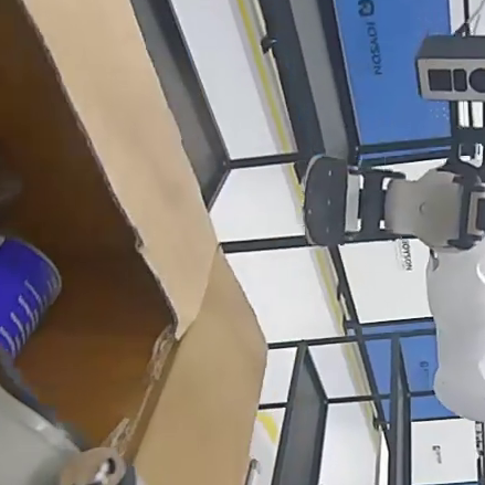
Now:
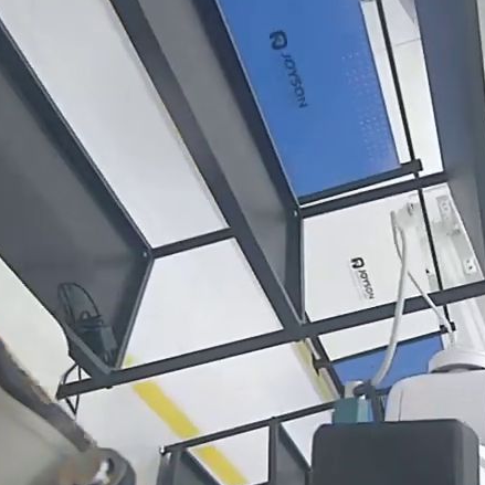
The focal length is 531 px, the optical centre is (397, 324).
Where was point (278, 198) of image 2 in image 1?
[347, 133]
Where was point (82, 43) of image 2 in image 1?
out of view
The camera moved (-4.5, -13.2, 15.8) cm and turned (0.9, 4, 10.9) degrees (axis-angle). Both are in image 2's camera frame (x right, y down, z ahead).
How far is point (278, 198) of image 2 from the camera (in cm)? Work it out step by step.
Match in image 1: (347, 133)
Lens distortion: small
Without the rotation = (347, 133) rotated by (-0.9, -4, -10.9) degrees = (275, 157)
Shift in y = 157 - 198 = -41 px
Pixels from centre = 157 - 324 = -167 px
Depth = (focal length * move down - pixels from centre * move ahead) / shift = (531 * (-13.2) - (-167) * 15.8) / (-41) = (-7009.2 - (-2638.6)) / (-41) = -4370.6 / (-41) = 106.6 cm
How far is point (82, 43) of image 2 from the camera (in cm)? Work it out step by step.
Match in image 1: out of view, so can't triangulate
Depth by eye ≈ 218.8 cm
